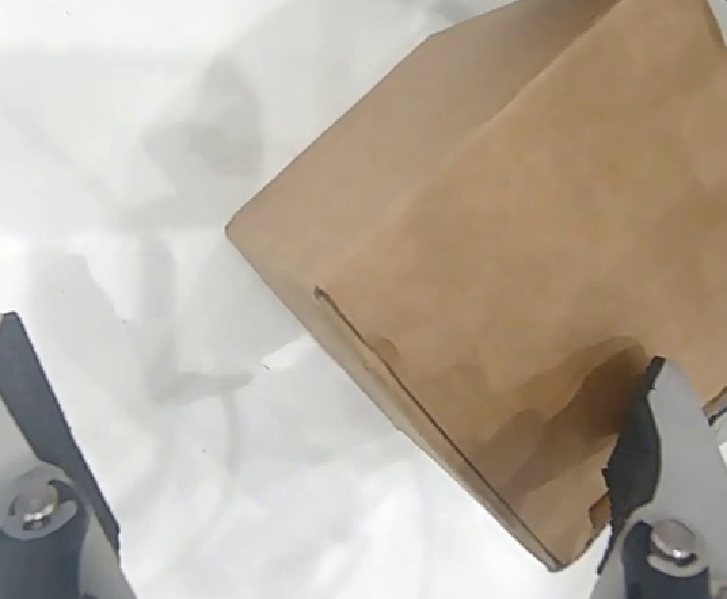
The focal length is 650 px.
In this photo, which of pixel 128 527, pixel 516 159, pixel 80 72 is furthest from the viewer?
pixel 128 527

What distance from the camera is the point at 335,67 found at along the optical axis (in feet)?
0.552

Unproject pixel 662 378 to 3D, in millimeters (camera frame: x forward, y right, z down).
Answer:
(112, 52, 14)

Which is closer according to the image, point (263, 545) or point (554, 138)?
point (554, 138)

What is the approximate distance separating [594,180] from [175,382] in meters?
0.113

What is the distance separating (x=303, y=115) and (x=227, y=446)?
3.55 inches

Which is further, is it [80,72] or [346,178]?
[80,72]

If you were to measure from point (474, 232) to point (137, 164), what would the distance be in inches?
3.59

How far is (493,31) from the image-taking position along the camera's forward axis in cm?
13.5

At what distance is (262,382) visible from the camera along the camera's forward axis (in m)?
0.177

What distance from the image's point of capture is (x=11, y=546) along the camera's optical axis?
0.230 feet

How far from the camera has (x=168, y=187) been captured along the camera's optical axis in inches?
6.26

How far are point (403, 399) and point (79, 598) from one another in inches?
2.15

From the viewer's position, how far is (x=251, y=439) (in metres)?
0.179

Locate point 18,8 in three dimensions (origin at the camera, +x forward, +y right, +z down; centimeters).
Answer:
(14.1, -7.4, -6.3)

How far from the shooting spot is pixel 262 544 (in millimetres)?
186

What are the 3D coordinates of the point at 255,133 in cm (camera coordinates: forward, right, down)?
(16.4, -2.7, -4.1)

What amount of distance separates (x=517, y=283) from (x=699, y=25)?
5.2 centimetres

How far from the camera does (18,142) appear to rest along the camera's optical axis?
0.145m

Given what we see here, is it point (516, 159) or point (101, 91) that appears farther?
point (101, 91)

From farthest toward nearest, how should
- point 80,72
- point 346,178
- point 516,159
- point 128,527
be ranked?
1. point 128,527
2. point 80,72
3. point 346,178
4. point 516,159

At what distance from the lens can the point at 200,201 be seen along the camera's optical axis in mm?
162
